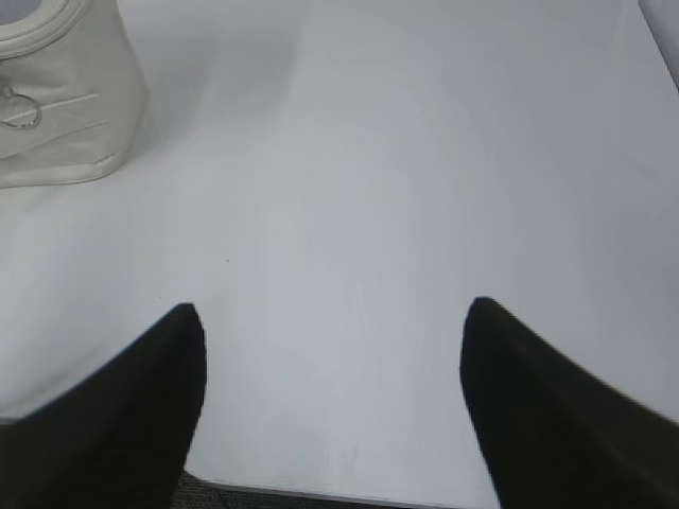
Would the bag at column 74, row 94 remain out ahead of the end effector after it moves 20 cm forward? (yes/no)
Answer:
Yes.
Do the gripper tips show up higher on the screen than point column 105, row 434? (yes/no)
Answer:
Yes.
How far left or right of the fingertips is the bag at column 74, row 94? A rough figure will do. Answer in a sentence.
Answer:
To be in line with the bag at column 74, row 94, the fingertips should slide 18 cm to the left.
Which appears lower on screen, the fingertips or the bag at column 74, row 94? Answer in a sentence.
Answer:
The fingertips are lower in the photo.
